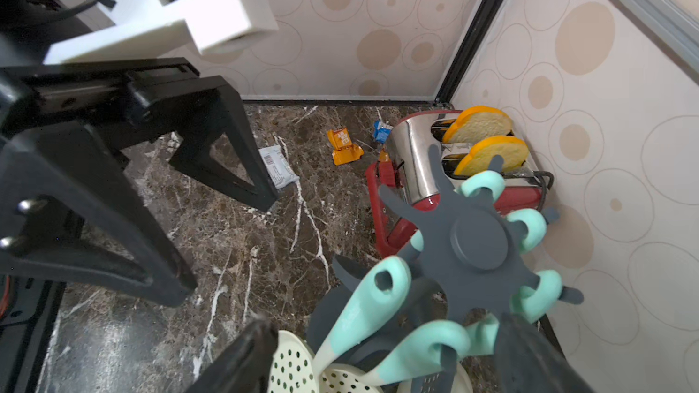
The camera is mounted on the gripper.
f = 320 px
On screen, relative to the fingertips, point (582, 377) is lower.
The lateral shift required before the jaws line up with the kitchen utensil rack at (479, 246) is 1.6 in to the right.
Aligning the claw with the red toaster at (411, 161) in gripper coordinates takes 1.3 in to the right and 5.2 in down.
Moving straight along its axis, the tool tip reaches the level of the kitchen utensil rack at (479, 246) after 2.0 in.
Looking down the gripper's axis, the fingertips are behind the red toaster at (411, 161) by 13.9 in.
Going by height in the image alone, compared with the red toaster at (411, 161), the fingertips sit lower.
